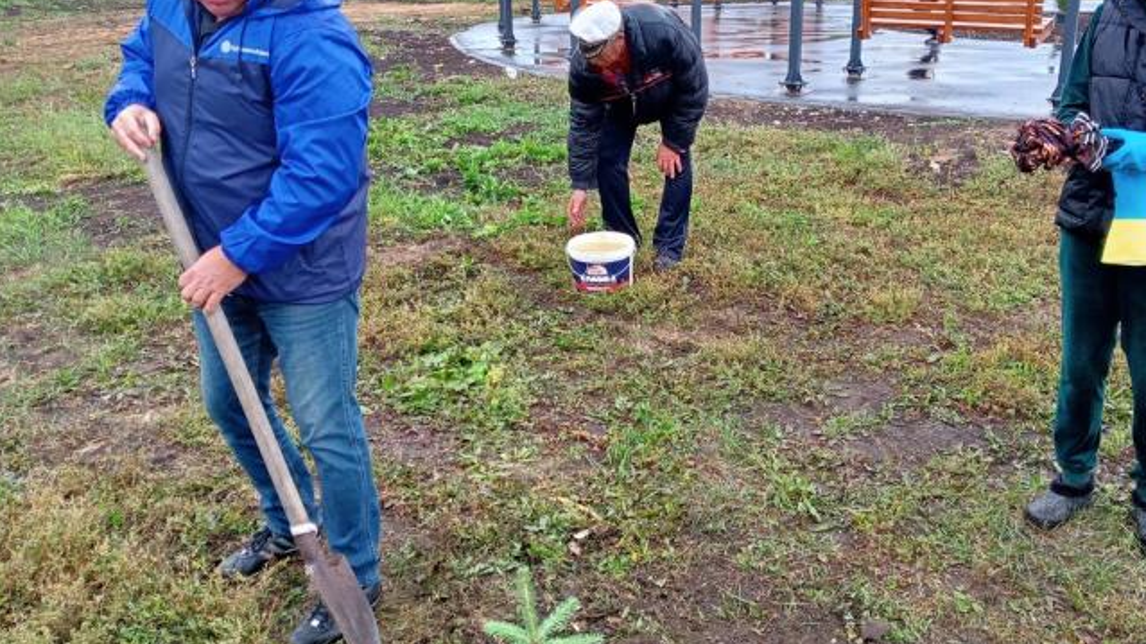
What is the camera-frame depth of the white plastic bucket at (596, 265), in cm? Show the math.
Opposite edges: (565, 253), (636, 253)
Real size across the view ~ 31.9 cm
Apparent size = 636 - 565 = 71 px
Focal length ~ 1010 px
Depth = focal length * real size / apparent size = 1010 * 31.9 / 71 = 453.8 cm
